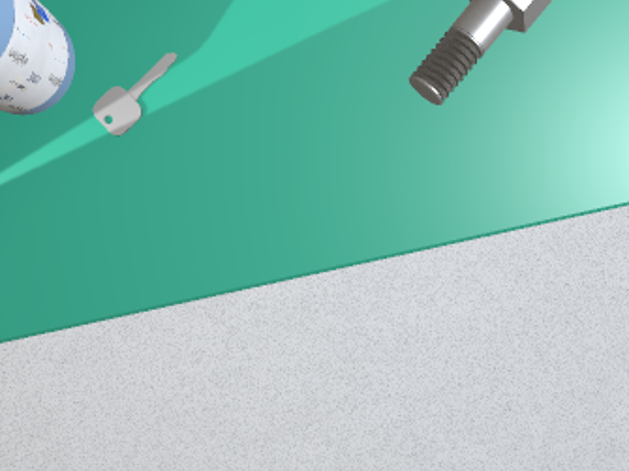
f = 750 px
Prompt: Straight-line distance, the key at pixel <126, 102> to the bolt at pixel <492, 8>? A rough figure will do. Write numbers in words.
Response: seventeen centimetres

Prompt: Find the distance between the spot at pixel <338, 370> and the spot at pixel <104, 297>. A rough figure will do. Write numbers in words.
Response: ninety-nine centimetres

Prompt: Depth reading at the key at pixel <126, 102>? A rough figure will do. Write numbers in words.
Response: thirty-five centimetres

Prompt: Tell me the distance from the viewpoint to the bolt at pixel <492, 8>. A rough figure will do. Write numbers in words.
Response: thirty-four centimetres

